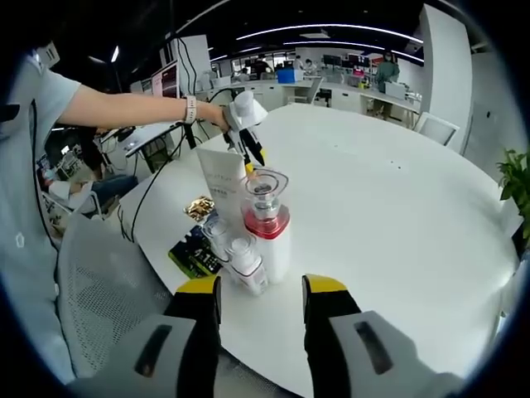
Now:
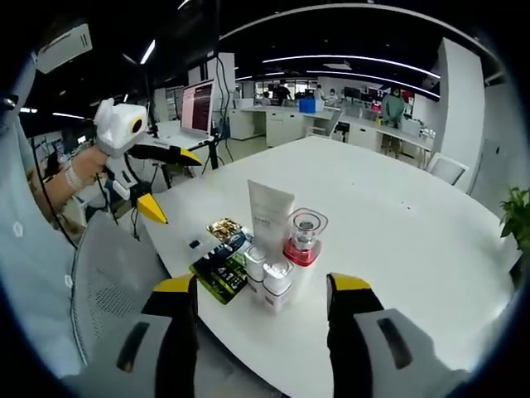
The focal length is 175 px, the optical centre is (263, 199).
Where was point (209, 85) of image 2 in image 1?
[174, 67]
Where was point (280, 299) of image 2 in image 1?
[252, 279]
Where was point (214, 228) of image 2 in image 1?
[190, 209]
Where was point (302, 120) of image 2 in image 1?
[282, 91]
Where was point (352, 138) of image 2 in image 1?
[335, 104]
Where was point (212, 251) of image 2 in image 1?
[189, 233]
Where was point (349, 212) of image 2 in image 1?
[333, 175]
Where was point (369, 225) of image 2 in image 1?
[357, 188]
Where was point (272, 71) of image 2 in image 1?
[247, 47]
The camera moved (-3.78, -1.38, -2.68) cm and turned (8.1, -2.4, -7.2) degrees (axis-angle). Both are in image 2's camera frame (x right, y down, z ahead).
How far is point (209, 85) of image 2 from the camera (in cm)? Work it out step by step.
Same point in image 1: (174, 67)
Lens distortion: too large to triangulate
Estimated depth ≈ 53.7 cm
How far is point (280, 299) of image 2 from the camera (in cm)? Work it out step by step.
Same point in image 1: (252, 279)
Lens distortion: too large to triangulate
Estimated depth ≈ 19.1 cm
